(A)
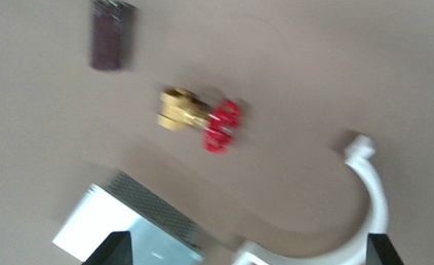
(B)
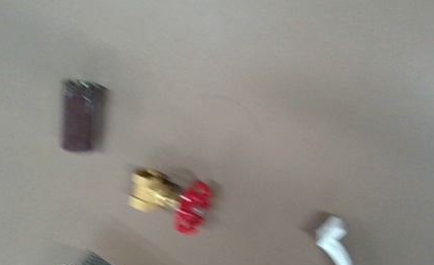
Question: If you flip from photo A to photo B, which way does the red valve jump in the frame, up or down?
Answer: down

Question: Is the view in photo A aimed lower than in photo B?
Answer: yes

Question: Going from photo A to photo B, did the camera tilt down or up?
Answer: up

